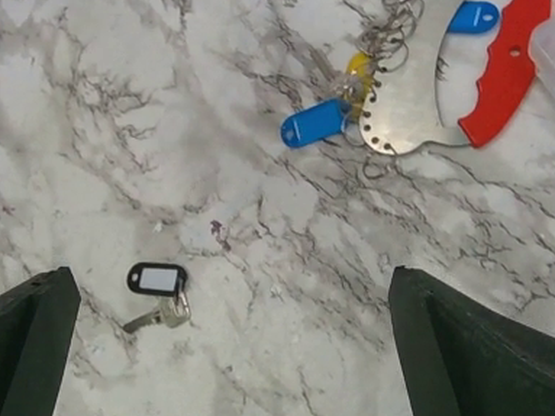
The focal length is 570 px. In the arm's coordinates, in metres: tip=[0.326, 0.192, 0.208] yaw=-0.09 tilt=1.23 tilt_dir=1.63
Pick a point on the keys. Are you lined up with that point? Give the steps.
Keys: pixel (313, 123)
Where the gripper would land if lowered straight down: (382, 343)
Offset right in the image ≈ -0.031 m
Offset up in the image ≈ 0.139 m
Image right, in the arm's axes = (cos(yaw), sin(yaw)) = (cos(-0.09), sin(-0.09)) = (0.996, -0.090)
Image up, in the arm's axes = (-sin(yaw), cos(yaw)) = (0.090, 0.996)
Move = offset right × image right + offset up × image up = -0.031 × (0.996, -0.090) + 0.139 × (0.090, 0.996) = (-0.018, 0.141) m
New position = tip + move = (0.326, 0.192) + (-0.018, 0.141) = (0.308, 0.333) m
Distance to move = √((-0.018)² + 0.141²) = 0.142 m
Lined up (within 0.02 m)? 0.142 ≥ 0.02, so no
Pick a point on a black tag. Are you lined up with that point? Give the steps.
Black tag: pixel (157, 284)
Where the gripper would land if lowered straight down: (382, 343)
Offset right in the image ≈ -0.149 m
Offset up in the image ≈ 0.047 m
Image right, in the arm's axes = (cos(yaw), sin(yaw)) = (cos(-0.09), sin(-0.09)) = (0.996, -0.090)
Image up, in the arm's axes = (-sin(yaw), cos(yaw)) = (0.090, 0.996)
Move = offset right × image right + offset up × image up = -0.149 × (0.996, -0.090) + 0.047 × (0.090, 0.996) = (-0.144, 0.060) m
New position = tip + move = (0.326, 0.192) + (-0.144, 0.060) = (0.182, 0.252) m
Distance to move = √((-0.144)² + 0.060²) = 0.156 m
Lined up (within 0.02 m)? 0.156 ≥ 0.02, so no
